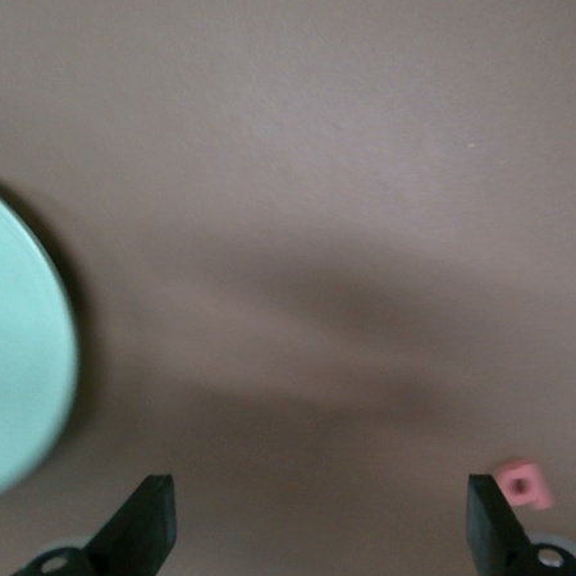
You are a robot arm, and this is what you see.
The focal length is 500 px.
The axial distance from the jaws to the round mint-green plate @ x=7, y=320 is 113 mm.
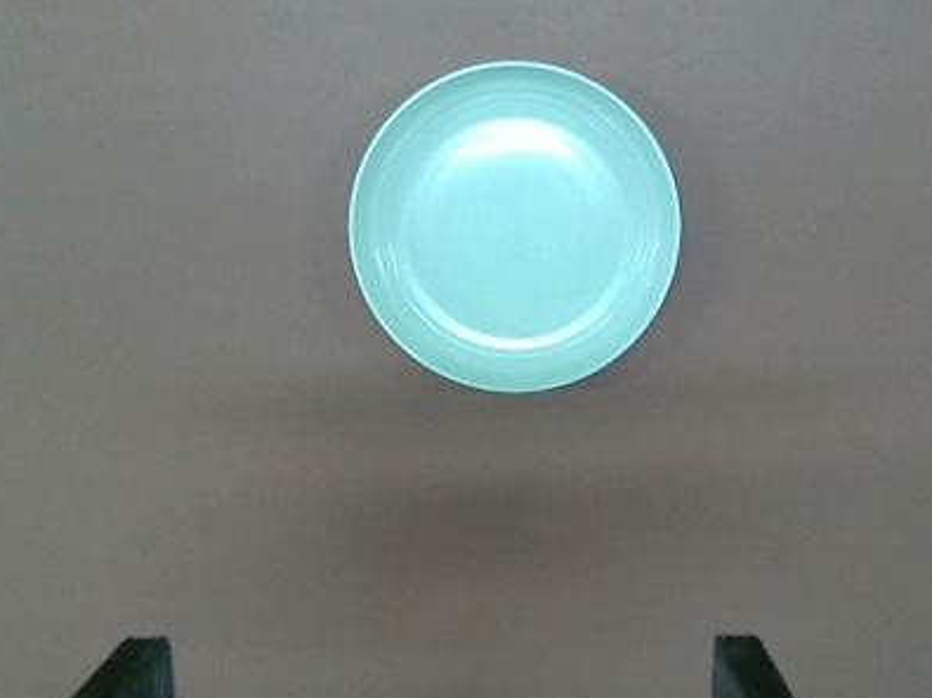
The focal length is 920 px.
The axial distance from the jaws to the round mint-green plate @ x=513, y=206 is 408 mm.
